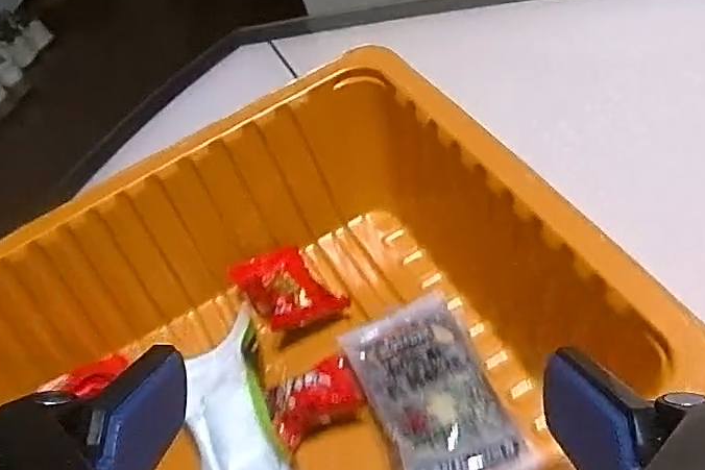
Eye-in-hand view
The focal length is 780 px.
- the red candy at (276, 282) - width: 0.027 m
- range the red candy at (276, 282) to the orange tray at (358, 165): 0.065 m
